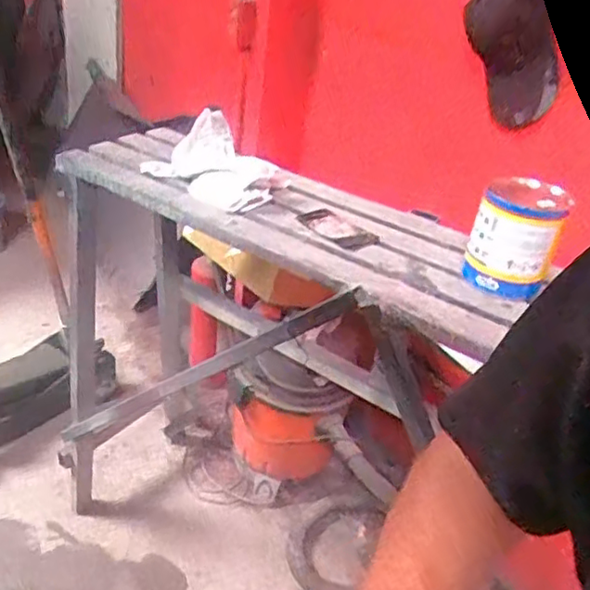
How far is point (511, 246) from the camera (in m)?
0.809
